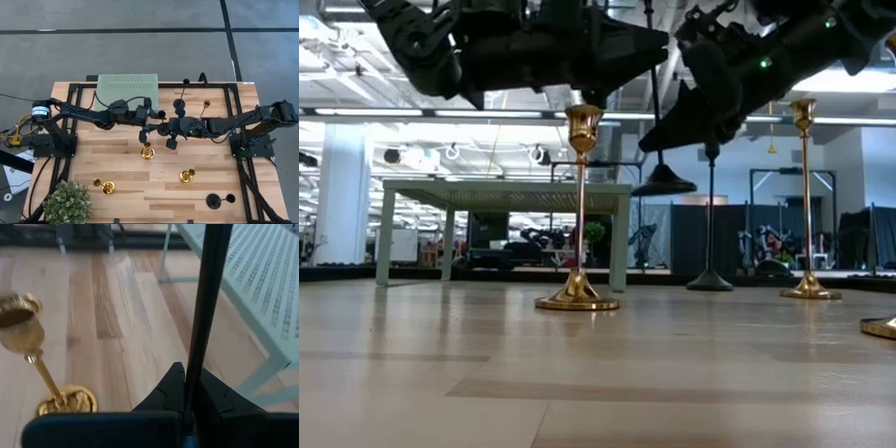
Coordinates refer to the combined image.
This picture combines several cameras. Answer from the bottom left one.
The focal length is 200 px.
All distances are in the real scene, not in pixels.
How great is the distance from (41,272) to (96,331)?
194 millimetres

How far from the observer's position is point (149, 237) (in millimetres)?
538

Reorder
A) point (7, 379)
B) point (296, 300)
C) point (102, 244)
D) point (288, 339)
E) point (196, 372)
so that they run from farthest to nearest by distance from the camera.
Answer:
point (102, 244) → point (7, 379) → point (296, 300) → point (288, 339) → point (196, 372)

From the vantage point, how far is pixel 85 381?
0.268m

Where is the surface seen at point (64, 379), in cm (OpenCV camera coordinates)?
(-10.7, 5.6, 26.7)

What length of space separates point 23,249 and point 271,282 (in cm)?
49.0

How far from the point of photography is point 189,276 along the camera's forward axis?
46.1cm

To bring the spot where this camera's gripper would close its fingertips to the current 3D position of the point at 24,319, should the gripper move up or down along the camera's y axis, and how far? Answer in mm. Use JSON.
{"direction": "up", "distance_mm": 29}

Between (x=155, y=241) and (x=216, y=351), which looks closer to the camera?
(x=216, y=351)

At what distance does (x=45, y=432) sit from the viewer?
38 mm

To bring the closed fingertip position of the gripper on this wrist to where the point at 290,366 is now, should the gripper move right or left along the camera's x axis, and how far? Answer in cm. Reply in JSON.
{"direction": "right", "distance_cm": 8.9}

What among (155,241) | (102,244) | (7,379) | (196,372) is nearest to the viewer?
(196,372)

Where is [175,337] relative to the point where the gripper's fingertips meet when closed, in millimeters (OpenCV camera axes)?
(24, -16, 225)

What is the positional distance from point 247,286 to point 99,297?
26.2 centimetres

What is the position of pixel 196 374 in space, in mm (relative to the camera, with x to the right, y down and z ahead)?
(18, 15, 77)

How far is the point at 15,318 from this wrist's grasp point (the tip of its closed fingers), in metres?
0.104

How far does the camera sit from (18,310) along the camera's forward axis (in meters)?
0.127

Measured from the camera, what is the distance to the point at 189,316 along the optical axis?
1.216ft

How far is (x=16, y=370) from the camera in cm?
27.0

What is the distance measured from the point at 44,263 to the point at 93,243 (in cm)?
11.4

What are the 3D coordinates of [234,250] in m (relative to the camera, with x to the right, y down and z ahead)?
(0.113, -0.115, 0.262)

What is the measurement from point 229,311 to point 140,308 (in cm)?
17.7

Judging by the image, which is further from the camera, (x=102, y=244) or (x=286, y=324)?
(x=102, y=244)

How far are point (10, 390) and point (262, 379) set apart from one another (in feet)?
0.911

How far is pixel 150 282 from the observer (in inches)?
16.91

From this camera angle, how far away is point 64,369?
27.7 centimetres

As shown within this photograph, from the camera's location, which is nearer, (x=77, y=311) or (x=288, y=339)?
(x=288, y=339)
